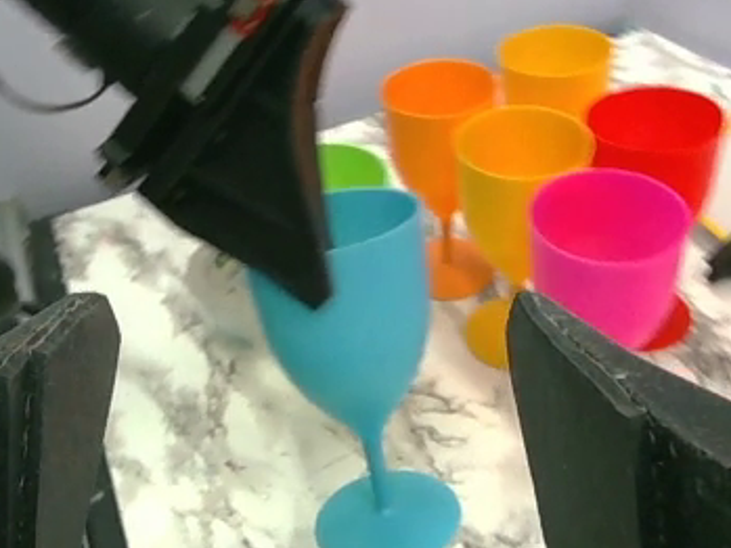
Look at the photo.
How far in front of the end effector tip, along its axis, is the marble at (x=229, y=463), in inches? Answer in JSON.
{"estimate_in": 5.4}
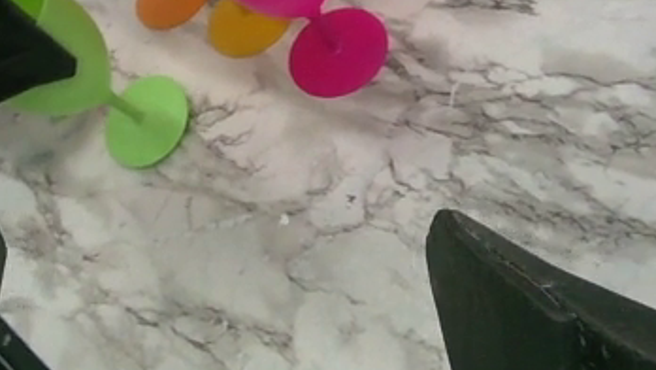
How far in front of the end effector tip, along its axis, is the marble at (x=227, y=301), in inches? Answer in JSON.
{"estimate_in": 5.7}
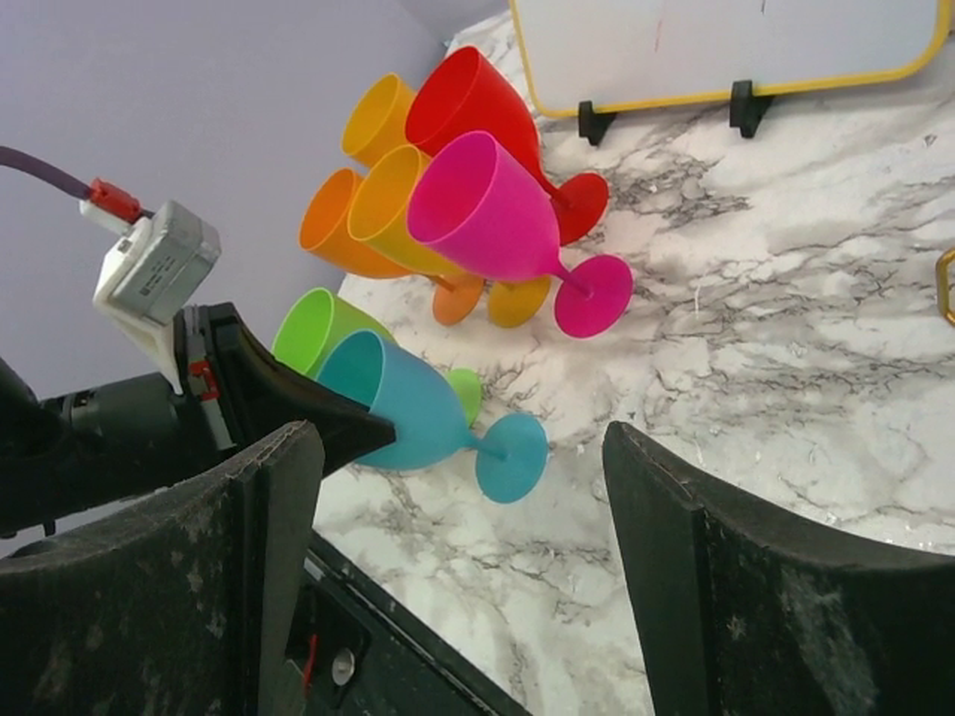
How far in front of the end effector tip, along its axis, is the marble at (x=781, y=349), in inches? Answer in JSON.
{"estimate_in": 6.1}
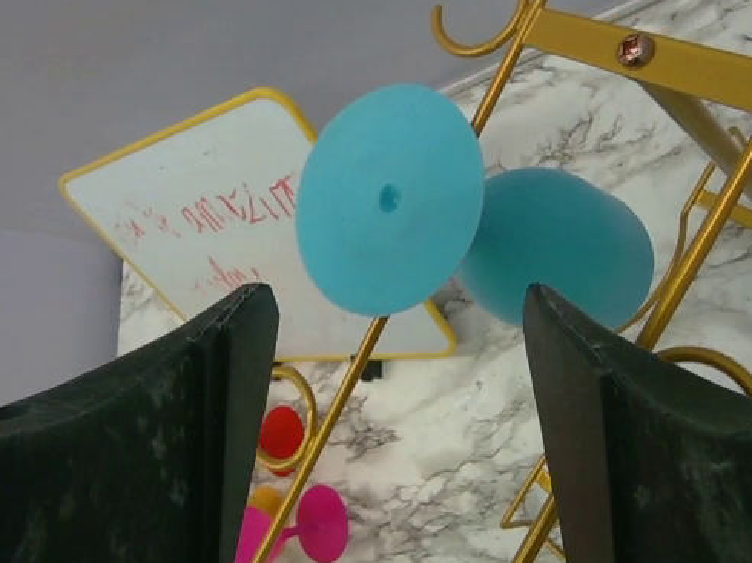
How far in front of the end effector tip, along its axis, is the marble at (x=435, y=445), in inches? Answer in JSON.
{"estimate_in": 4.6}
